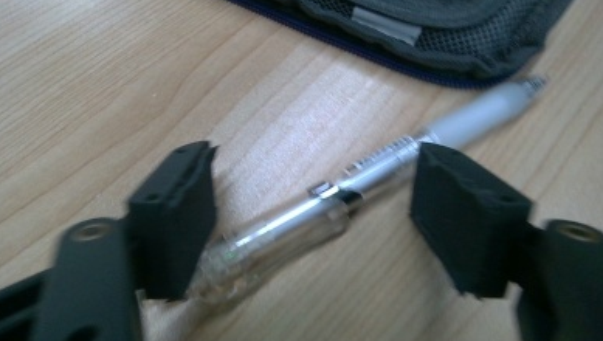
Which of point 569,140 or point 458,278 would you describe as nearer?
point 458,278

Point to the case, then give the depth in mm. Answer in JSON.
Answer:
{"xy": [431, 16], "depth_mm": 121}

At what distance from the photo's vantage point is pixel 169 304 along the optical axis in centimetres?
9.6

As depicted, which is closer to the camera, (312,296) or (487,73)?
(312,296)

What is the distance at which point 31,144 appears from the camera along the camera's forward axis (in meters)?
0.112

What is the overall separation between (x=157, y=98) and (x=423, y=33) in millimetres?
100

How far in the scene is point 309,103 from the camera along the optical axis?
0.122 m

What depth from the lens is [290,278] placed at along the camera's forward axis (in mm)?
100

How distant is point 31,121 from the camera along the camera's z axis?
11.5 centimetres

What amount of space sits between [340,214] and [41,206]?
95 mm

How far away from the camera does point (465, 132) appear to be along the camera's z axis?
0.116m

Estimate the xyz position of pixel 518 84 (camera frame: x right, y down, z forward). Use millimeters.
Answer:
(79, -32, 124)

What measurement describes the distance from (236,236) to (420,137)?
69 mm

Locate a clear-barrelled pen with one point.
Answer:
(290,223)

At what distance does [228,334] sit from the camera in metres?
0.094

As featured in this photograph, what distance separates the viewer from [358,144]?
117 mm

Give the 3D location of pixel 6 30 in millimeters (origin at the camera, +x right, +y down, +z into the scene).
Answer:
(-117, -56, 129)

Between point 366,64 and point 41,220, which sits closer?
point 41,220

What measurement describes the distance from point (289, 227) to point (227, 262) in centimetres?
2.1
